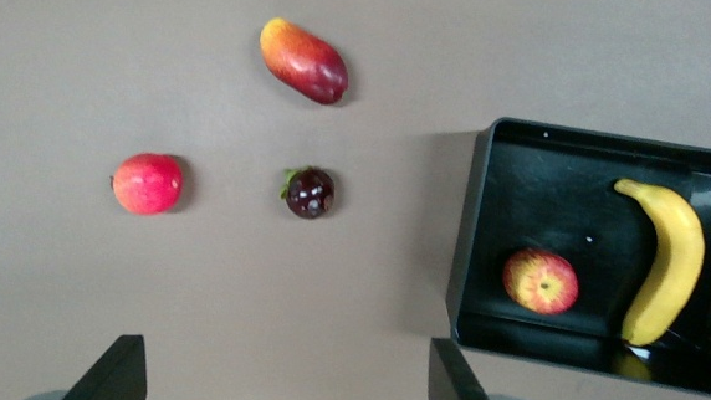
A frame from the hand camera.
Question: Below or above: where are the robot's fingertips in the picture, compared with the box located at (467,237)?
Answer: Below.

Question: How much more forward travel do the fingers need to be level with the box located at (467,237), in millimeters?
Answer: 336 millimeters.

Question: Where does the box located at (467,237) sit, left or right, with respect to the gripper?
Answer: Right.

